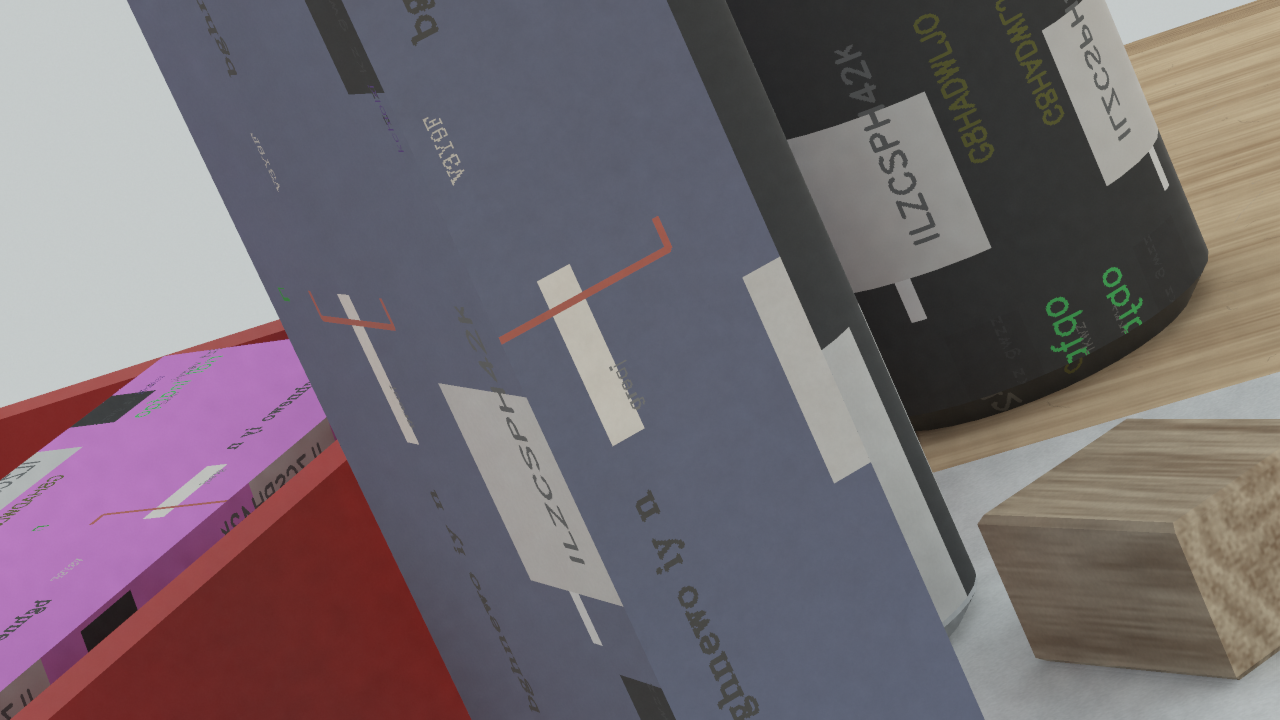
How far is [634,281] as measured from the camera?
0.460 metres

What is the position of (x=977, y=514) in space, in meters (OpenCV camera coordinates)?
(0.063, 0.029, 0.680)

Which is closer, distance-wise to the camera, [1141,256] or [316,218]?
[316,218]

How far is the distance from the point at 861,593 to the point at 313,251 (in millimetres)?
92

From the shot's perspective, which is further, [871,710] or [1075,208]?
[1075,208]

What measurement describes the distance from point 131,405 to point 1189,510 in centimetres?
22.7

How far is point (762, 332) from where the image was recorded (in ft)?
1.534

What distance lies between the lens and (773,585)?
0.470 m

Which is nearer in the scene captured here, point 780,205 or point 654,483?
point 654,483

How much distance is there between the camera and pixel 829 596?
473 mm

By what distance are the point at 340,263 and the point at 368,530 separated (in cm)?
10.9

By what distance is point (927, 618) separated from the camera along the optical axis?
0.479 metres

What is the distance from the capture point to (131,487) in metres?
0.637

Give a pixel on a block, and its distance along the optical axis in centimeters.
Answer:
[1150,549], 55.2 centimeters

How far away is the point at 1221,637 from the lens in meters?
0.549

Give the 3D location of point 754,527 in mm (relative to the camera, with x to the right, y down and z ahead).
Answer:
(15, 22, 469)

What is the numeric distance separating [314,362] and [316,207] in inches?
1.73

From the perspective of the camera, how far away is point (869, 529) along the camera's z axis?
0.475 m
